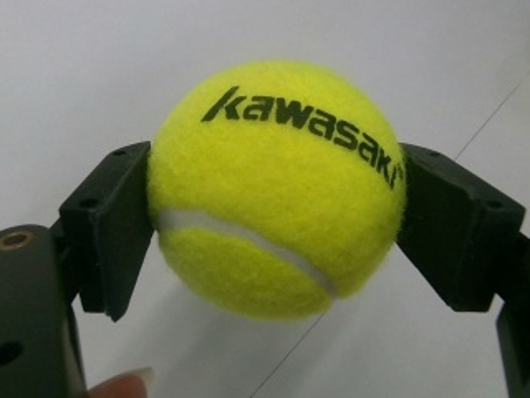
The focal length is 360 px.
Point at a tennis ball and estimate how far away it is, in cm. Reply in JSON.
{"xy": [275, 161], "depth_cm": 7.8}
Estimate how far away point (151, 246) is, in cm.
16.6
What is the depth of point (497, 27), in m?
0.23
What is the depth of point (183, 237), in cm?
8.7
